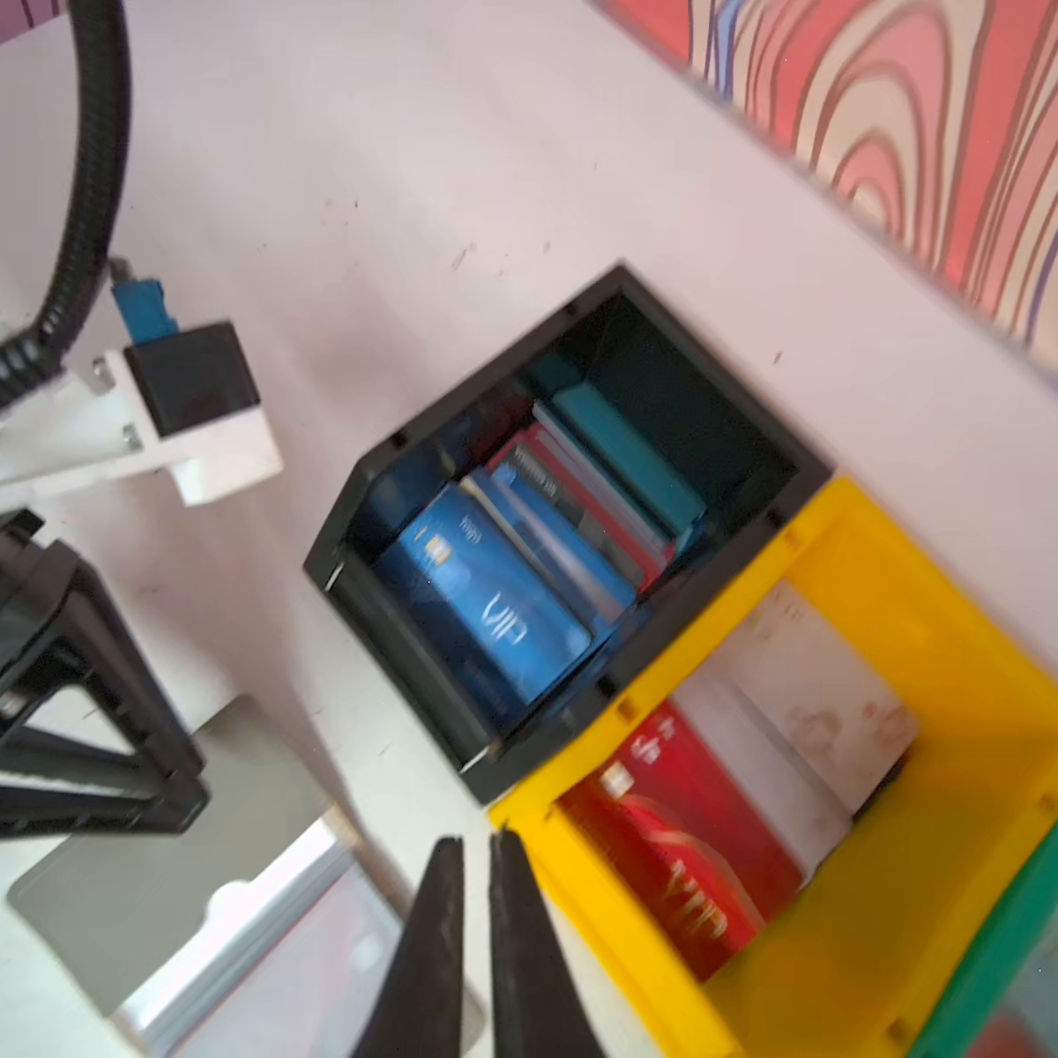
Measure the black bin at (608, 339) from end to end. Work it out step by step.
Actual span ≈ 18.3 cm
Opposite edges: (389, 677), (711, 355)
Span in the image = √((711 − 389)² + (677 − 355)²) = 455 px
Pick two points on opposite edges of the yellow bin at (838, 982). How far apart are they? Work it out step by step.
Actual span ≈ 18.4 cm
Opposite edges: (628, 997), (1004, 635)
Span in the image = √((1004 − 628)² + (997 − 635)²) = 522 px
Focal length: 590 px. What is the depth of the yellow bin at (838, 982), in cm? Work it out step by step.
Depth = focal length × actual span / span in the image = 590 × 18.4 / 522 = 20.8 cm
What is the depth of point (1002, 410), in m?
0.339
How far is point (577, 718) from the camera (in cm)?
19.7
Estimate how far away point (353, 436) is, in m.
0.309
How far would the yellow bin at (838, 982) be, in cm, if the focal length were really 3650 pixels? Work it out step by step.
Depth = focal length × actual span / span in the image = 3650 × 18.4 / 522 = 128.7 cm
